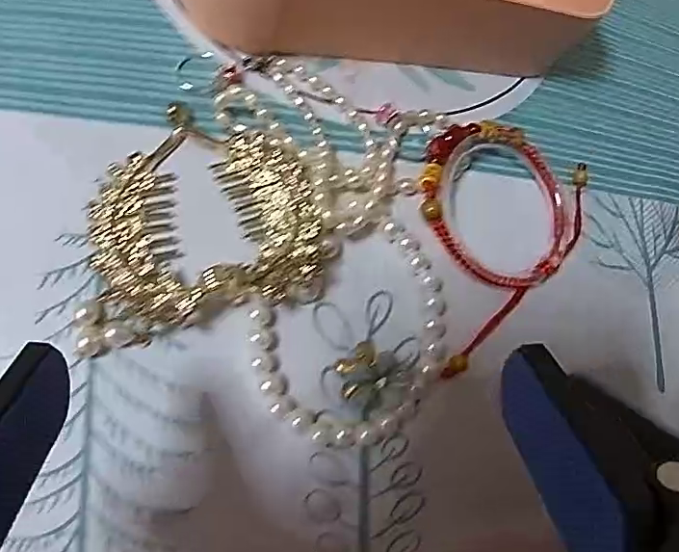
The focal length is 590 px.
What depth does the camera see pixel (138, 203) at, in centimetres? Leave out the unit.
18
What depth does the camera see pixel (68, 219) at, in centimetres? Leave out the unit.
17
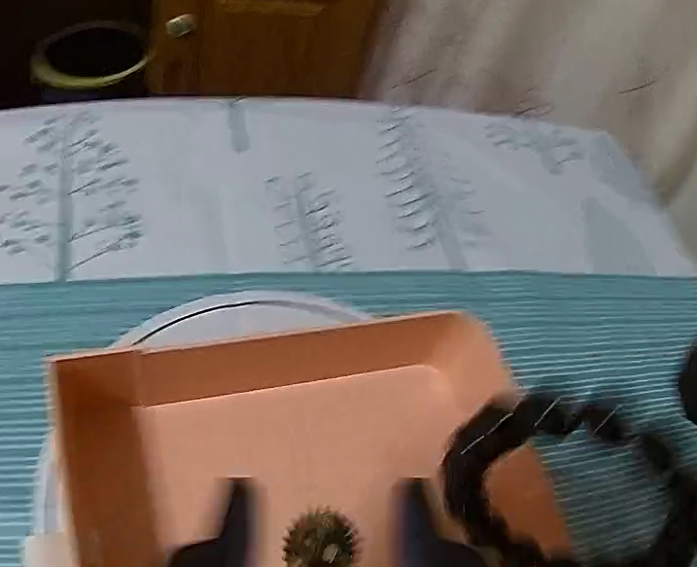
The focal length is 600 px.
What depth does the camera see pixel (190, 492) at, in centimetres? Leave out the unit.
22
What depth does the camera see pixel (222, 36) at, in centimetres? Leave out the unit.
87
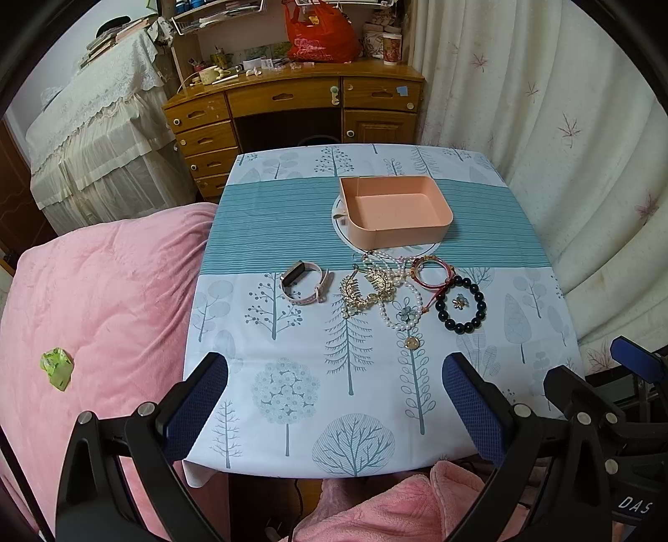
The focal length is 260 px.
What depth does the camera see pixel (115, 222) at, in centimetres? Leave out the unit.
68
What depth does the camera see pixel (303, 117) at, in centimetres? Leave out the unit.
112
